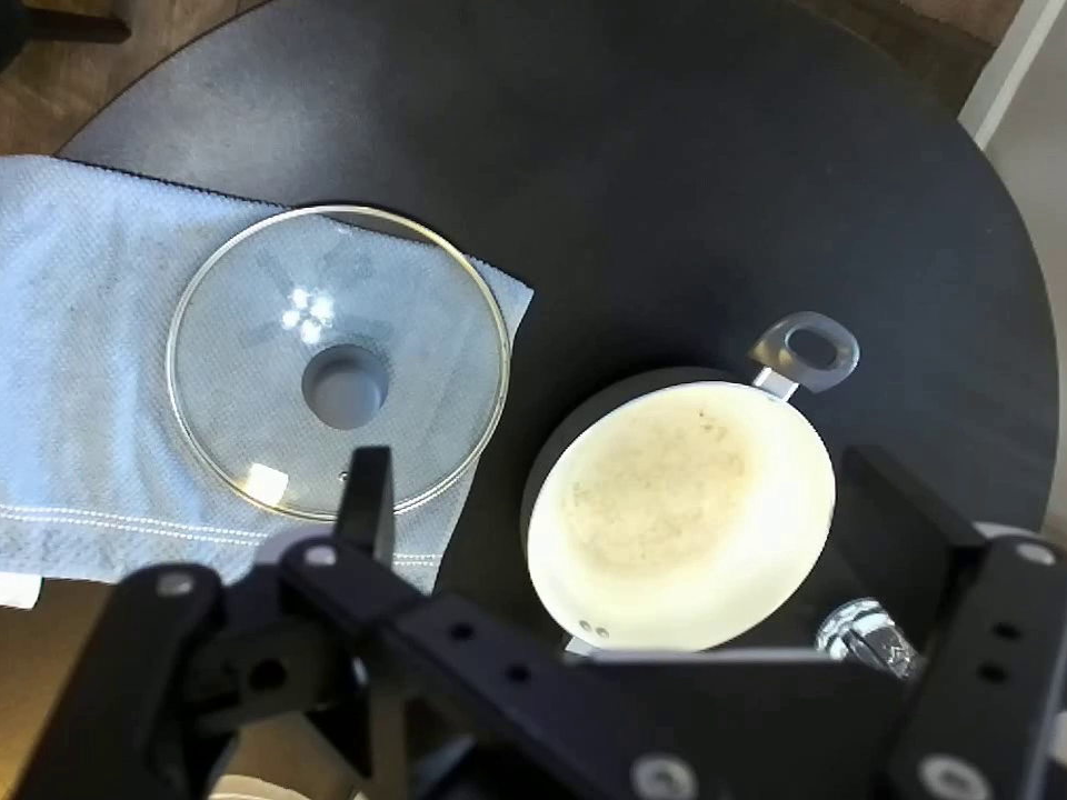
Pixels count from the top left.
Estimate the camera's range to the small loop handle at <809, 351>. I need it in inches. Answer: 26.5
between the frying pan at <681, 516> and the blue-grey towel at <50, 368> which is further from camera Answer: frying pan
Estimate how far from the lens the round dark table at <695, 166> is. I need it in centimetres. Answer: 62.9
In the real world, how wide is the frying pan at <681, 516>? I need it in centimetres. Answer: 26.5
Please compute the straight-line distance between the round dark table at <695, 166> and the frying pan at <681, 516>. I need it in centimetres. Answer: 31.2
